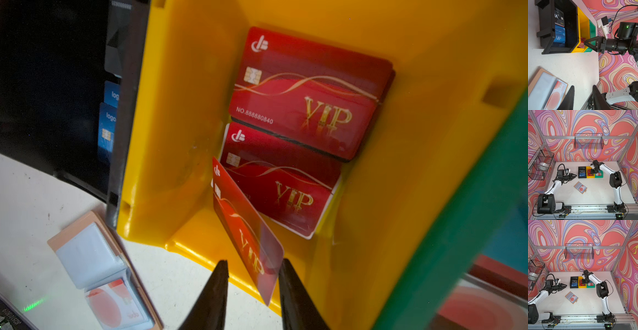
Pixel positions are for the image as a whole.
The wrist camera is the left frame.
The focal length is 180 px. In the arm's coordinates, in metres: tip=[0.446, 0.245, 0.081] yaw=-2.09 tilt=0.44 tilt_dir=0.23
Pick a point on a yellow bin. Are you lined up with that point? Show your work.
Yellow bin: at (177, 114)
Where the gripper would land: (272, 222)
Gap right in the image ≈ -0.037 m
Gap up in the image ≈ 0.073 m
Image right, in the arm's axes = (cos(yaw), sin(yaw)) = (cos(-2.09), sin(-2.09)) = (-0.496, -0.868)
Image up, in the arm's axes = (-sin(yaw), cos(yaw)) = (0.868, -0.496)
Move = gap right × image right + gap up × image up = -0.037 × (-0.496, -0.868) + 0.073 × (0.868, -0.496) = (0.082, -0.004) m
New position = tip + move = (0.446, 0.245) + (0.082, -0.004) = (0.528, 0.241) m
Distance to move = √(0.082² + (-0.004)²) = 0.082 m
Lined up (within 0.02 m)? 0.082 ≥ 0.02, so no
